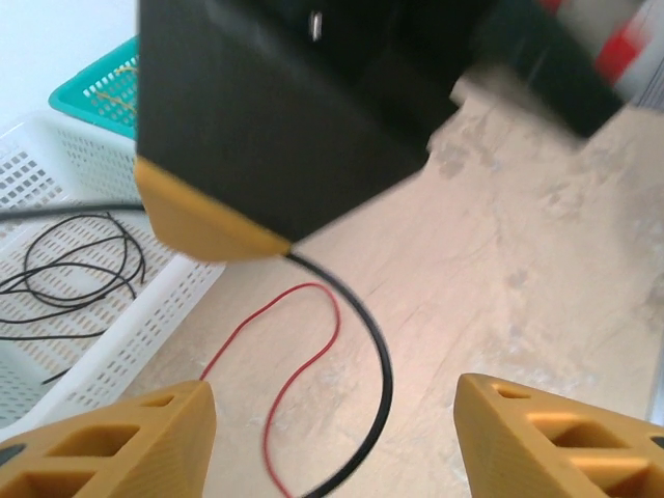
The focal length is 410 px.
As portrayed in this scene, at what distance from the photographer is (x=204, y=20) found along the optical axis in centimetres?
6.2

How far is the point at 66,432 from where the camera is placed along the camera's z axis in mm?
68

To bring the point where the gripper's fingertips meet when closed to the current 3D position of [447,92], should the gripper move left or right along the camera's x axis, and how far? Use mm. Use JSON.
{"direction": "right", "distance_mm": 22}

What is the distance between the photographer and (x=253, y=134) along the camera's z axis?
7.3 cm

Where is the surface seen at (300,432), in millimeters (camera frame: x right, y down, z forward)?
(-23, 152, 331)

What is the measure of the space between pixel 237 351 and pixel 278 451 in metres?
0.099

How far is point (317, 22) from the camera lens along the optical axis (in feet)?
0.229

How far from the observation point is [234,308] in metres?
0.408

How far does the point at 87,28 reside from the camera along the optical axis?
607mm

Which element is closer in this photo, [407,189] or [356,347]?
[356,347]

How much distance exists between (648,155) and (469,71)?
0.532 m

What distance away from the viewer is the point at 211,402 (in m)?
0.094

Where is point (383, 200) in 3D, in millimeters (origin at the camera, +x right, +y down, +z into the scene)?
(64, -53, 471)

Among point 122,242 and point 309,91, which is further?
point 122,242

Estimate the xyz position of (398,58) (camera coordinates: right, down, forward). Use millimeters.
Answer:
(13, -34, 73)

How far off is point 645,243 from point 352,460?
1.148 ft

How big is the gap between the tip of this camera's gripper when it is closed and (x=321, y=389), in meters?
0.271

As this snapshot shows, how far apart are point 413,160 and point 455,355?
1.023 feet

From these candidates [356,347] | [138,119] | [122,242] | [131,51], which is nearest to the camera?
[138,119]

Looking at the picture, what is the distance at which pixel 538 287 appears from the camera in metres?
0.381

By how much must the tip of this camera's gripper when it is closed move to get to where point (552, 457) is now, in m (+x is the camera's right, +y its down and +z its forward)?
(0.032, -0.004, -0.036)

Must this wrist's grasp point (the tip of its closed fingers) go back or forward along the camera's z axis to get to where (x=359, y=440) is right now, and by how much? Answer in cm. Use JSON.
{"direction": "forward", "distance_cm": 22.8}

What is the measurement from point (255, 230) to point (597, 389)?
0.351 metres

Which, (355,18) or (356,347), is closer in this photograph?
(355,18)

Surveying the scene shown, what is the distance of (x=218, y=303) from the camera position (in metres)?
0.414

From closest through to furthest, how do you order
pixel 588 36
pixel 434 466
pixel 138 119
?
1. pixel 588 36
2. pixel 138 119
3. pixel 434 466

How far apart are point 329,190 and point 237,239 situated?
0.076 feet
